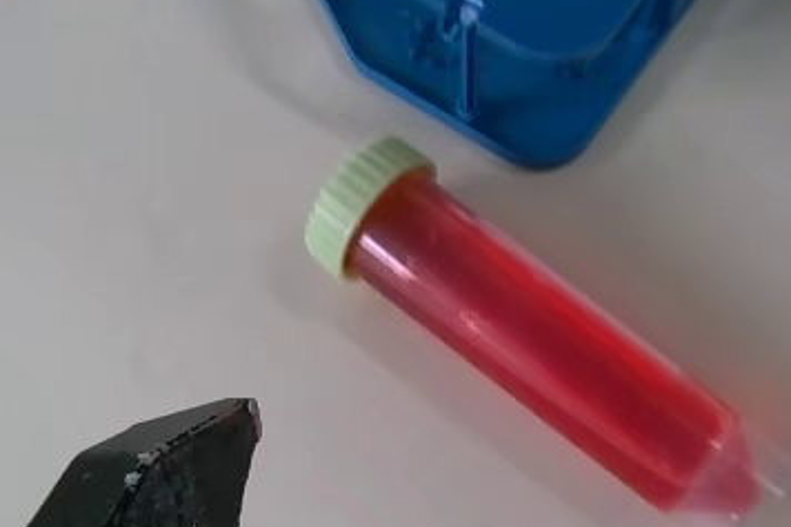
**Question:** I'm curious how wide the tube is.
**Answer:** 0.025 metres

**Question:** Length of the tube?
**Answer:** 0.113 metres

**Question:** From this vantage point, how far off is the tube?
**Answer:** 0.186 metres

